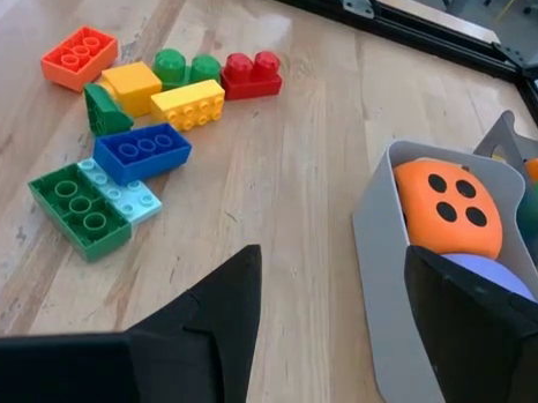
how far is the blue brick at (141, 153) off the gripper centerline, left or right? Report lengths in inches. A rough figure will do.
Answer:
left 5 in
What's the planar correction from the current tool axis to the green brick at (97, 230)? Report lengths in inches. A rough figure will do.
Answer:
left 6 in, down 2 in
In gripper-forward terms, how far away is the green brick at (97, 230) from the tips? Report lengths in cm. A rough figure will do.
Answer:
12 cm
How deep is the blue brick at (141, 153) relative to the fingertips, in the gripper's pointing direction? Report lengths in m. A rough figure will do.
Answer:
0.18 m
